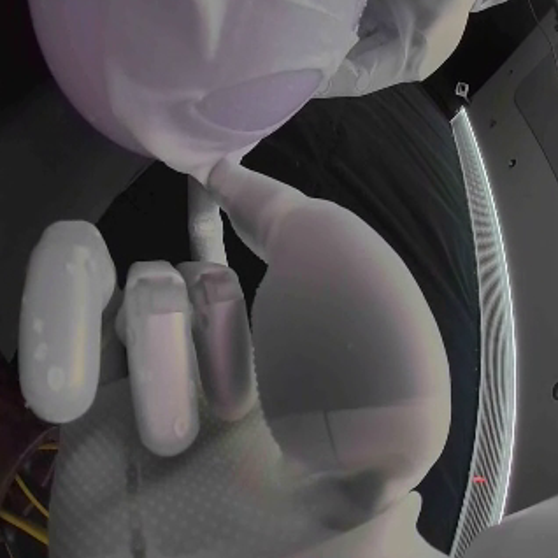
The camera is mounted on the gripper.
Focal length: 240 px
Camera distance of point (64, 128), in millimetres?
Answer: about 109 mm
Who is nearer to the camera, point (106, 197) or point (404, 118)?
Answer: point (106, 197)
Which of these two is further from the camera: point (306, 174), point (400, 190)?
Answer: point (400, 190)
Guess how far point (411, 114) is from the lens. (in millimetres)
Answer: about 1511 mm
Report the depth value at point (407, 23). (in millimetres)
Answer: about 115 mm
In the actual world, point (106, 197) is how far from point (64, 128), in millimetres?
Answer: about 100 mm
